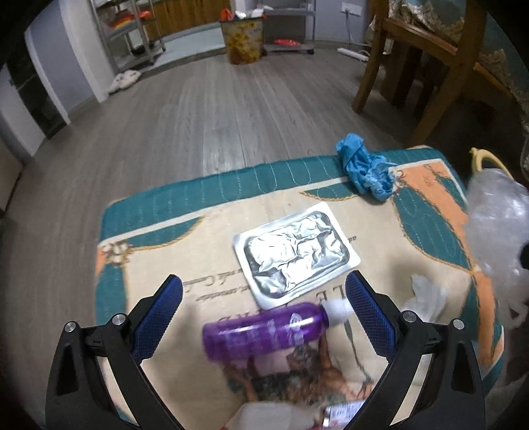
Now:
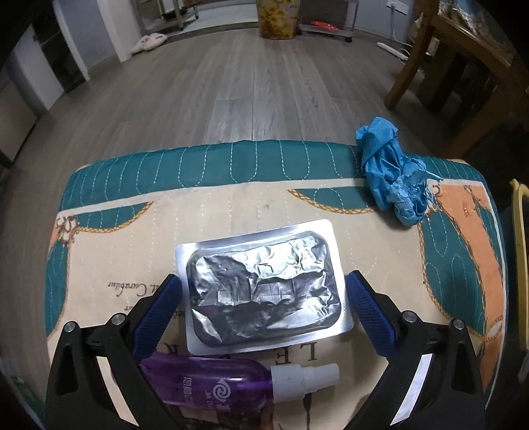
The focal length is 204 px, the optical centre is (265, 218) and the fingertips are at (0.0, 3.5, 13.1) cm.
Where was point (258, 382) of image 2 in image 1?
[316, 314]
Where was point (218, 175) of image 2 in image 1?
[251, 190]
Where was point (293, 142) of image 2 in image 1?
[294, 161]
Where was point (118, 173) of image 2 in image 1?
[164, 199]
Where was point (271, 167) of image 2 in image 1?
[285, 179]
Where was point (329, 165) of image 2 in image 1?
[322, 172]
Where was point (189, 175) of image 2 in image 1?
[230, 193]
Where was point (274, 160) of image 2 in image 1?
[286, 174]
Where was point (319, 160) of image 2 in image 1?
[315, 169]
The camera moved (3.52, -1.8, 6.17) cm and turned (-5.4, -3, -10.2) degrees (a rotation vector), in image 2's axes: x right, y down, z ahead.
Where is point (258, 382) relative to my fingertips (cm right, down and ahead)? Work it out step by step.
Same point in image 1: (316, 314)
Lens distortion: too large to triangulate
Estimated depth ≈ 7.0 cm
Right of the camera ≈ -0.3 cm
Down from the camera ≈ 7.4 cm
From the fingertips = (right, down, depth) − fingertips = (-0.3, 7.4, 7.0) − (0.0, 3.5, 13.1) = (-0.3, 3.9, -6.1) cm
Would the fingertips close on that exact spot? no
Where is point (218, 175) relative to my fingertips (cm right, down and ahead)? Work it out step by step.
Same point in image 1: (251, 190)
Lens distortion: small
With the camera's turn undone = (251, 190) rotated by (5.4, 3, 10.2) degrees = (268, 169)
Parallax in x = 268 − 218 = 50 px
Pixels from centre = 268 − 265 = 3 px
Depth = (focal length × move right − pixels from centre × move ahead) ÷ parallax = (204 × 3.52 − 3 × 6.17) ÷ 50 = (718.08 − 18.51) ÷ 50 = 699.57 ÷ 50 = 14.0 cm
Right of the camera ≈ -3.3 cm
Down from the camera ≈ -3.1 cm
From the fingertips = (right, down, depth) − fingertips = (-3.3, -3.1, 14.0) − (0.0, 3.5, 13.1) = (-3.3, -6.6, 0.9) cm
Would the fingertips close on that exact spot? no
